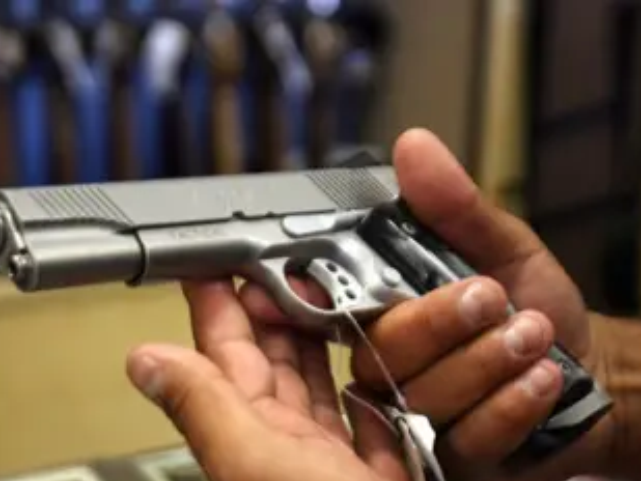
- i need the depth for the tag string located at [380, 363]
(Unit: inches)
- 27.3 inches
